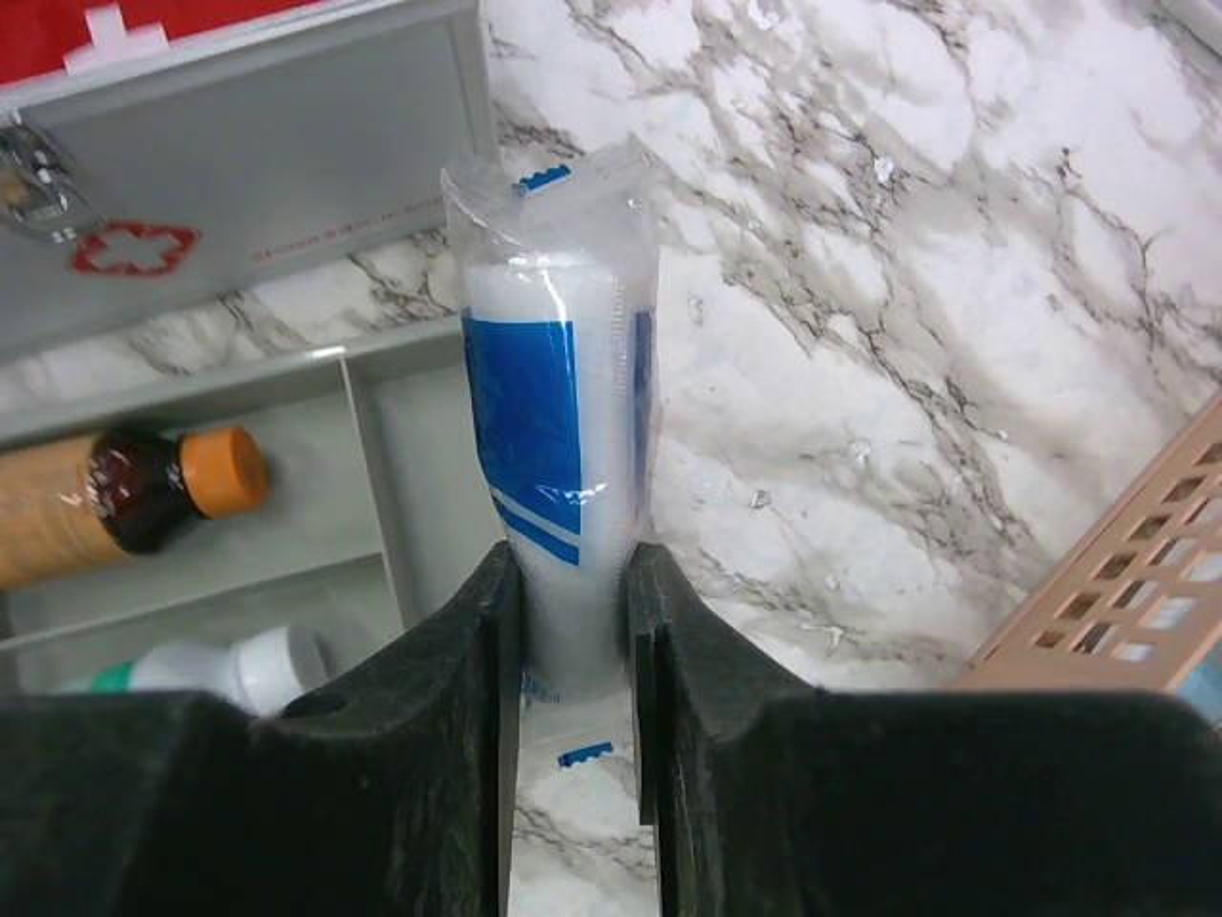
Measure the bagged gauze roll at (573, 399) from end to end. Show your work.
True span ≈ 9.8 cm
Endpoints: (543, 174), (612, 691)
Span in the image = √((612 - 543)² + (691 - 174)²) = 522 px
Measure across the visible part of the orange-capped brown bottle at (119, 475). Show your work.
True span ≈ 4.0 cm
Endpoints: (109, 432), (139, 552)
Span in the image = √((139 - 109)² + (552 - 432)²) = 124 px
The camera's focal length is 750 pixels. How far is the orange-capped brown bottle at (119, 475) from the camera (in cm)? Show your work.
Depth = focal length · true span / span in the image = 750 · 4.0 / 124 = 24.2 cm
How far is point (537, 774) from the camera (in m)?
0.270
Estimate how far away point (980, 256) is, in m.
0.312
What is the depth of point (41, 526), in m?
0.228
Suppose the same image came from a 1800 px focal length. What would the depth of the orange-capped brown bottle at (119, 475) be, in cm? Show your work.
Depth = focal length · true span / span in the image = 1800 · 4.0 / 124 = 58.1 cm
